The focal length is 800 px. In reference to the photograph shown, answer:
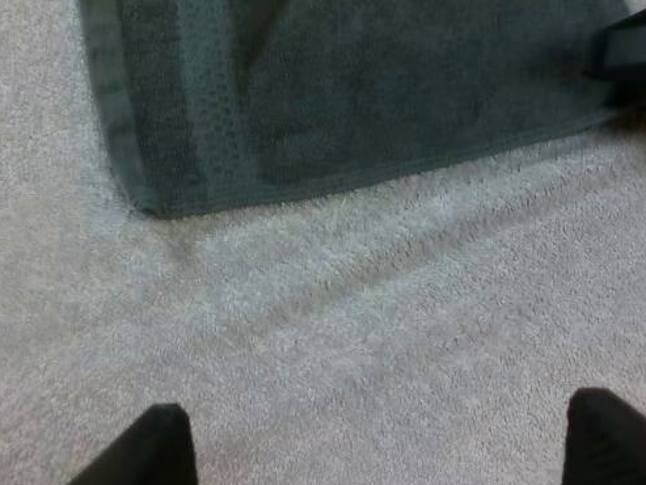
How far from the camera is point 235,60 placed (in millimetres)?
398

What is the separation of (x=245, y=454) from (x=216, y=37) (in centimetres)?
20.2

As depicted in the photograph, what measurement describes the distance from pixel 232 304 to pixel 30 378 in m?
0.09

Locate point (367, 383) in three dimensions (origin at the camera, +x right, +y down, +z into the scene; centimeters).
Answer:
(2.0, 6.3, 35.8)

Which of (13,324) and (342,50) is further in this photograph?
(342,50)

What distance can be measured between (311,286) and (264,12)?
0.14m

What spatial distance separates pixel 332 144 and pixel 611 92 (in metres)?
0.14

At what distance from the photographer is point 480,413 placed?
14.07 inches

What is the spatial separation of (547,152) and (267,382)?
17.8cm

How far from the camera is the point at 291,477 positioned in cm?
34.4

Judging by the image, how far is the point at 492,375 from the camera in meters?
0.36

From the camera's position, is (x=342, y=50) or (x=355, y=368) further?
(x=342, y=50)

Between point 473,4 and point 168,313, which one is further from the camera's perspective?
point 473,4

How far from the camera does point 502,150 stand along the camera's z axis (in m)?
0.39

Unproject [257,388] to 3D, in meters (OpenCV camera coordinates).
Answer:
(-0.029, 0.065, 0.353)

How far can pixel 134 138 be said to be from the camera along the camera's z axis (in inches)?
15.08

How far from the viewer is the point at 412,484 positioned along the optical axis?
34.7 cm

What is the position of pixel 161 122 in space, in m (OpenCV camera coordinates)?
(-0.077, -0.057, 0.387)

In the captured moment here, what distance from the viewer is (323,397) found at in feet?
1.16

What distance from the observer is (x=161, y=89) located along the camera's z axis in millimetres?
391

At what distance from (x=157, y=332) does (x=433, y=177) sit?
0.15m
